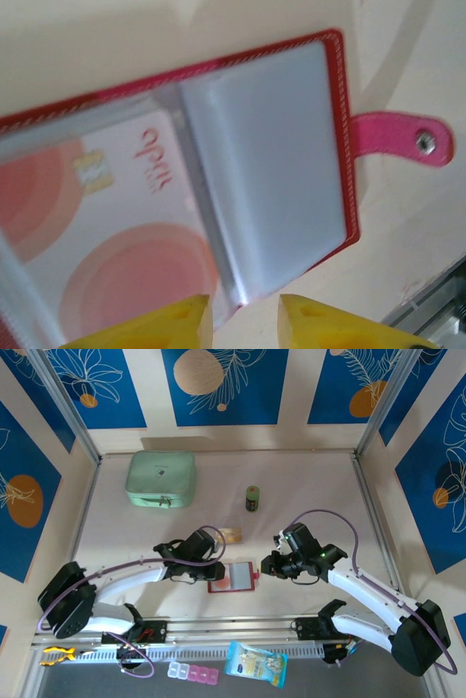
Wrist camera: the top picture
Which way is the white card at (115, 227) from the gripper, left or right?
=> left
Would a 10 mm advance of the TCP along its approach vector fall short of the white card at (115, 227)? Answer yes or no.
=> yes
